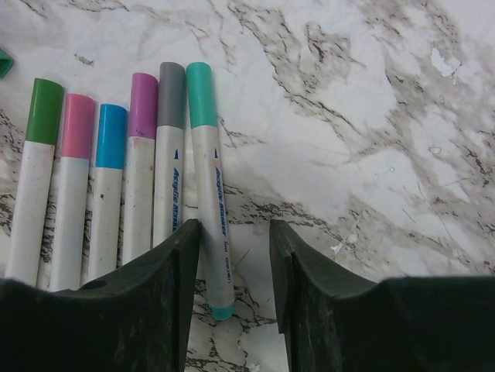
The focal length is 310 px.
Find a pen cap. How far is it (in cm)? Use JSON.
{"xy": [172, 74], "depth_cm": 14.3}
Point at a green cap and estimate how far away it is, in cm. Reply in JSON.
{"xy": [47, 97], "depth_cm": 14.4}
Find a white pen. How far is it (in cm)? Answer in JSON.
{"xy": [215, 256], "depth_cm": 14.6}
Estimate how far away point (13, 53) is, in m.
0.152
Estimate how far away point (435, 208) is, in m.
0.154
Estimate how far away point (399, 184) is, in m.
0.154
